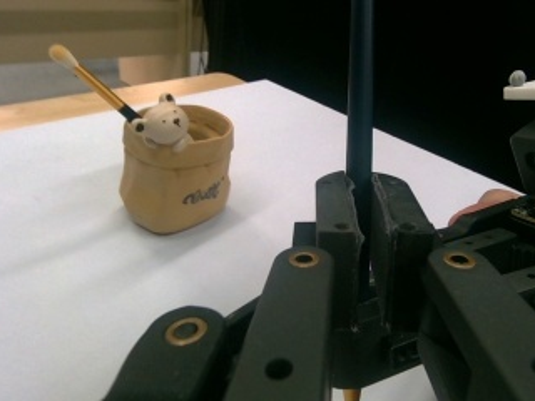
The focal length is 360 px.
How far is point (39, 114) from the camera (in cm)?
42.1
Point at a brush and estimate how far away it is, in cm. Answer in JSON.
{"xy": [61, 54], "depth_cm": 21.3}
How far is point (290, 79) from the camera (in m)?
1.197
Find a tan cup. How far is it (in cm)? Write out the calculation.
Pixel: (176, 184)
Endpoints: (125, 167), (228, 171)
Size in the image = √((228 − 125)² + (171 − 167)²) = 103 px
Actual size ≈ 7.4 cm
Depth = focal length × actual size ÷ size in the image = 360 × 7.4 ÷ 103 = 25.9 cm
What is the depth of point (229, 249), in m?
0.284
